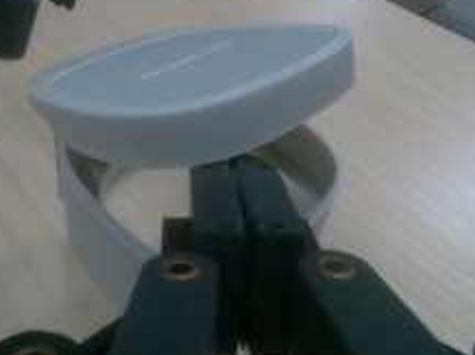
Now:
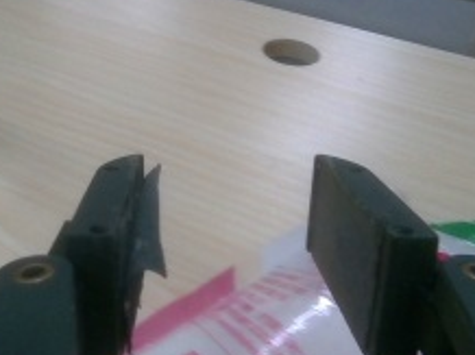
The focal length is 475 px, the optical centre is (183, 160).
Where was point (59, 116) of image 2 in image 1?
[377, 228]
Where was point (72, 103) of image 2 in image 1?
[391, 211]
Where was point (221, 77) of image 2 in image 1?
out of view
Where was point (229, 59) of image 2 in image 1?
out of view
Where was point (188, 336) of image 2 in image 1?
out of view
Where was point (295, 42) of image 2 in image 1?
out of view
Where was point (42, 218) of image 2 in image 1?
out of view
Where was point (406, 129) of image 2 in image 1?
out of view
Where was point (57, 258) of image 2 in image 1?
on the gripper
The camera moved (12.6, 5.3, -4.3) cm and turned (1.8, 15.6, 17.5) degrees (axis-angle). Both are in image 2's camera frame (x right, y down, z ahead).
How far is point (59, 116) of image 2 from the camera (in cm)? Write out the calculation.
Match in image 1: (377, 228)
Lens distortion: small
Corrected for the turn = (377, 228) rotated by (-1.8, -15.6, -17.5) degrees = (253, 199)
Disparity in x = 253 - 59 = 194 px
Pixels from centre = 253 - 183 = 70 px
Depth = (focal length · move right - pixels from centre · move ahead) / disparity = (475 · 12.6 - 70 · (-4.3)) / 194 = (5985 - (-301)) / 194 = 6286 / 194 = 32.4 cm
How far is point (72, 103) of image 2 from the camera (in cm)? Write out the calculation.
Match in image 1: (391, 211)
Lens distortion: small
Corrected for the turn = (391, 211) rotated by (-1.8, -15.6, -17.5) degrees = (259, 180)
Disparity in x = 259 - 72 = 187 px
Pixels from centre = 259 - 183 = 76 px
Depth = (focal length · move right - pixels from centre · move ahead) / disparity = (475 · 12.6 - 76 · (-4.3)) / 187 = (5985 - (-326.8)) / 187 = 6311.8 / 187 = 33.8 cm
